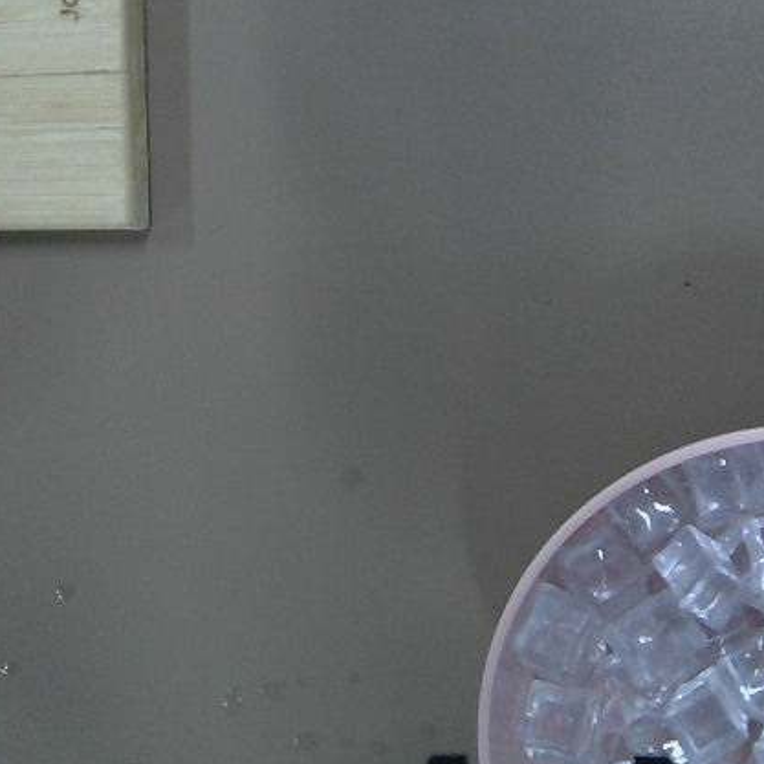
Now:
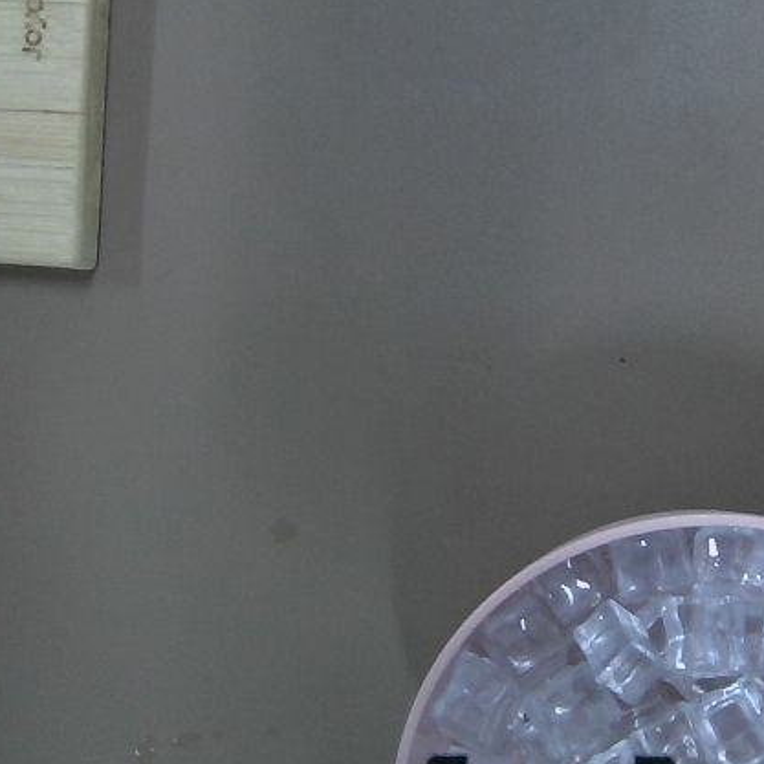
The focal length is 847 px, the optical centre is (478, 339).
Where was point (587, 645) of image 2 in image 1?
[667, 573]
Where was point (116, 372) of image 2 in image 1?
[176, 331]
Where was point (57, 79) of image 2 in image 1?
[97, 39]
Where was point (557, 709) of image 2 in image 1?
[641, 638]
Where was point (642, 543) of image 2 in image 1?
[720, 461]
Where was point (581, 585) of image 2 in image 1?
[659, 508]
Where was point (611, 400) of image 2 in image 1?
[677, 326]
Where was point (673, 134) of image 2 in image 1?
[728, 42]
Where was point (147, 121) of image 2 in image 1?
[188, 76]
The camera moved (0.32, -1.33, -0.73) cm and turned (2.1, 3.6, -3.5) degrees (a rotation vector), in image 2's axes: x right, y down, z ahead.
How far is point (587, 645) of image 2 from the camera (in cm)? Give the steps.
In image 1: (667, 573)
Lens distortion: small
With the camera's turn undone = (667, 573) rotated by (-2.1, -3.6, 3.5) degrees = (598, 613)
Parallax in y = 613 - 645 = -32 px
Pixels from centre = 613 - 339 = 274 px
Depth = (focal length * move down - pixels from centre * move ahead) / parallax = (847 * (-1.33) - 274 * (-0.73)) / (-32) = (-1126.51 - (-200.02)) / (-32) = -926.49 / (-32) = 29.0 cm
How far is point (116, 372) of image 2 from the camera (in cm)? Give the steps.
In image 1: (176, 331)
Lens distortion: small
With the camera's turn undone = (176, 331) rotated by (-2.1, -3.6, 3.5) degrees = (115, 342)
Parallax in y = 342 - 372 = -30 px
Pixels from centre = 342 - 339 = 3 px
Depth = (focal length * move down - pixels from centre * move ahead) / parallax = (847 * (-1.33) - 3 * (-0.73)) / (-30) = (-1126.51 - (-2.19)) / (-30) = -1124.32 / (-30) = 37.5 cm
